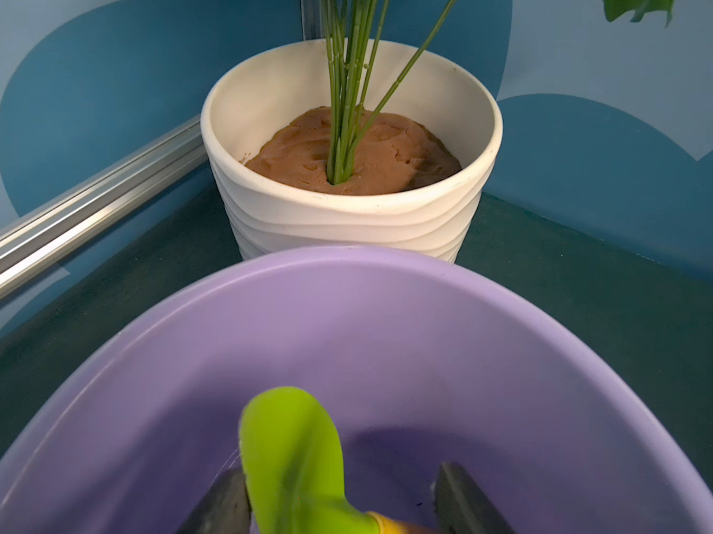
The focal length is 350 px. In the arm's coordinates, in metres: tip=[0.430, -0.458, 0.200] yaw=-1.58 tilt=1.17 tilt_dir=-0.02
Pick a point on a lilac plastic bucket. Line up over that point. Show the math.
Lilac plastic bucket: pixel (444, 372)
Going straight down, the gripper lands at: (344, 484)
Offset right in the image ~ 0.050 m
Offset up in the image ~ 0.052 m
Image right, in the arm's axes = (cos(yaw), sin(yaw)) = (cos(-1.58), sin(-1.58)) = (-0.009, -1.000)
Image up, in the arm's axes = (-sin(yaw), cos(yaw)) = (1.000, -0.009)
Move = offset right * image right + offset up * image up = 0.050 * (-0.009, -1.000) + 0.052 * (1.000, -0.009) = (0.052, -0.050) m
New position = tip + move = (0.430, -0.458) + (0.052, -0.050) = (0.482, -0.508) m
Distance to move = sqrt(0.052**2 + (-0.050)**2) = 0.072 m
Lined up before the move (within 0.02 m)? 0.072 >= 0.02, so no
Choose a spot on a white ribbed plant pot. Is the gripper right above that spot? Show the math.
White ribbed plant pot: pixel (278, 84)
Going straight down, the gripper lands at: (344, 484)
Offset right in the image ~ -0.050 m
Offset up in the image ~ 0.269 m
Image right, in the arm's axes = (cos(yaw), sin(yaw)) = (cos(-1.58), sin(-1.58)) = (-0.009, -1.000)
Image up, in the arm's axes = (-sin(yaw), cos(yaw)) = (1.000, -0.009)
Move = offset right * image right + offset up * image up = -0.050 * (-0.009, -1.000) + 0.269 * (1.000, -0.009) = (0.269, 0.048) m
New position = tip + move = (0.430, -0.458) + (0.269, 0.048) = (0.699, -0.410) m
Distance to move = sqrt(0.269**2 + 0.048**2) = 0.273 m
Lined up (within 0.02 m)? 0.273 >= 0.02, so no
